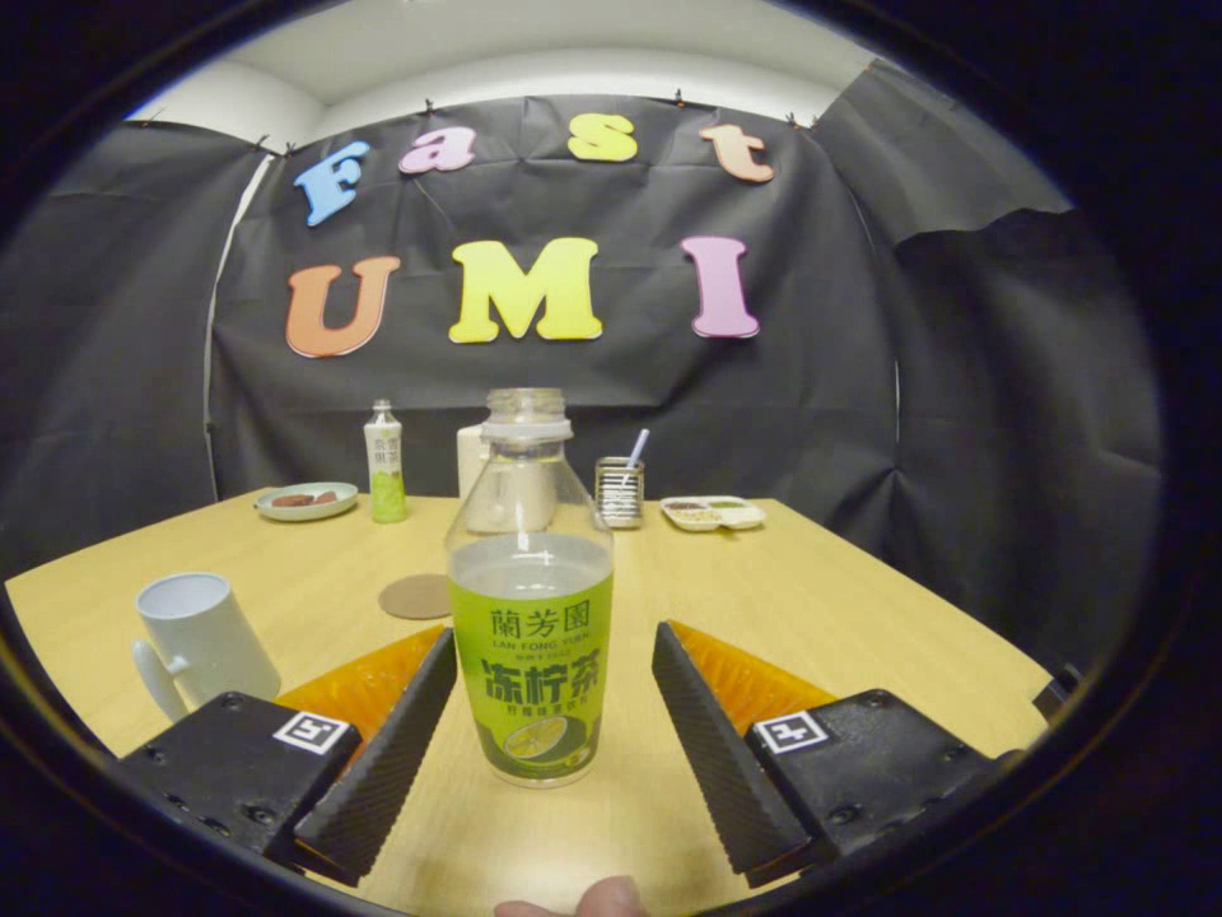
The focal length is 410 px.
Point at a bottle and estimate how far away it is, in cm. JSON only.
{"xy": [528, 536], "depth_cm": 12.7}
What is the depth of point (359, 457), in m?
0.862
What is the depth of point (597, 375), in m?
0.809
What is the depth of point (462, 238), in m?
0.784
